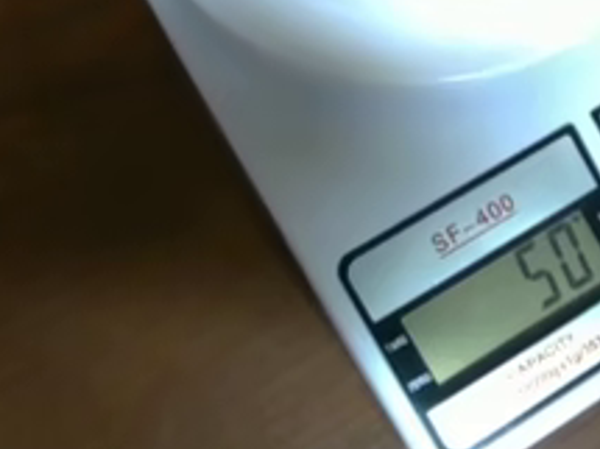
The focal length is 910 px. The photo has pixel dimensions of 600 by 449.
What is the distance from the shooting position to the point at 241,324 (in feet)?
0.765

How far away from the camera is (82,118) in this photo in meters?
0.242

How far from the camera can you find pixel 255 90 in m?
0.217

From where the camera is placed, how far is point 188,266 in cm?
23.6

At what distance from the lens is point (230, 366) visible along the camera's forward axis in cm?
23.2

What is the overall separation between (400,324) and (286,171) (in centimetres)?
4.5

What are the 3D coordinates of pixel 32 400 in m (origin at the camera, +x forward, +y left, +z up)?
(0.232, 0.063, -0.042)

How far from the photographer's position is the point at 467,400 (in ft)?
0.695

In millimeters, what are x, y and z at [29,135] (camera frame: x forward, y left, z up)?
(241, 67, 23)

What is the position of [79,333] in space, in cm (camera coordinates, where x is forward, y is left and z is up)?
(23.4, 5.2, -2.6)

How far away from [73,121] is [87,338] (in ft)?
0.181

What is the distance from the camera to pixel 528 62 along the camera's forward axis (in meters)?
0.213

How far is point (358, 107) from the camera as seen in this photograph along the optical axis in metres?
0.215

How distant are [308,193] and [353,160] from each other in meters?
0.013

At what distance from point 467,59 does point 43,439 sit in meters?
0.136

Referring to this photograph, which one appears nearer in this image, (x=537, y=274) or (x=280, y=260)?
(x=537, y=274)

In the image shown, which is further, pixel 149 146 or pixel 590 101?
pixel 149 146

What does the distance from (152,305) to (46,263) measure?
2.8 centimetres

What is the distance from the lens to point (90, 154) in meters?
0.240

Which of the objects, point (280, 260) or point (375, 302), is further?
point (280, 260)
